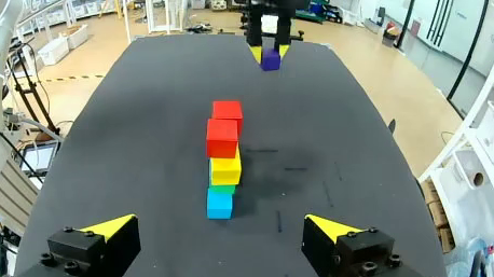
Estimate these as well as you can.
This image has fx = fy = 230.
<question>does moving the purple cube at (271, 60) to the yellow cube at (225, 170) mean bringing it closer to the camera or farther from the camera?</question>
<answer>Closer</answer>
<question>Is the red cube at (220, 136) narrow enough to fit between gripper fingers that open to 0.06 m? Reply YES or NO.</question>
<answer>YES</answer>
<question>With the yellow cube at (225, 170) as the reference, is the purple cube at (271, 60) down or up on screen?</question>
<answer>Up</answer>
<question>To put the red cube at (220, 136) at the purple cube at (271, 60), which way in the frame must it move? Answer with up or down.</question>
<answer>Up</answer>
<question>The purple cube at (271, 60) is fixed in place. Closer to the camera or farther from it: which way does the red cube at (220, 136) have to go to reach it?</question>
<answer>Farther</answer>
